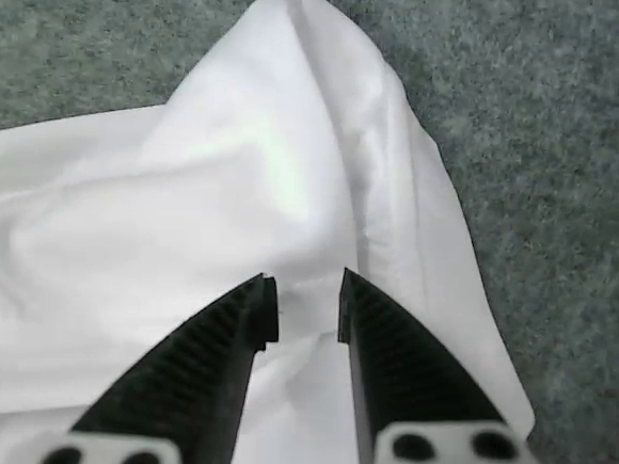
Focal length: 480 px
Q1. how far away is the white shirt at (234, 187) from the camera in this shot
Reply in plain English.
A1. Looking through the camera, the white shirt at (234, 187) is about 138 mm away.

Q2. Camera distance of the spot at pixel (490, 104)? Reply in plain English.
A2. The z-distance from the camera to the spot at pixel (490, 104) is 149 mm.

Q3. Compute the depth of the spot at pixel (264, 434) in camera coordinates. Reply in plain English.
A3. From the lens, the spot at pixel (264, 434) is about 149 mm away.

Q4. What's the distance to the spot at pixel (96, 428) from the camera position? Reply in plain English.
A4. The depth at the spot at pixel (96, 428) is 81 mm.

